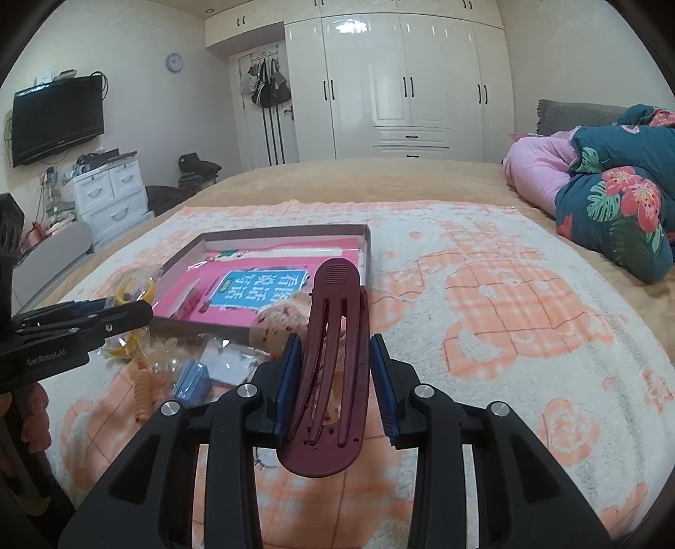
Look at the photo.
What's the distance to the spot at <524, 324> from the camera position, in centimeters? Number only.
21.7
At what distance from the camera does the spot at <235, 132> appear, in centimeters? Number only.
285.7
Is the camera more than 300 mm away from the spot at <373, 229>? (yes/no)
Yes
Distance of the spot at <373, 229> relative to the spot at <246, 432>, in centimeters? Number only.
41.1
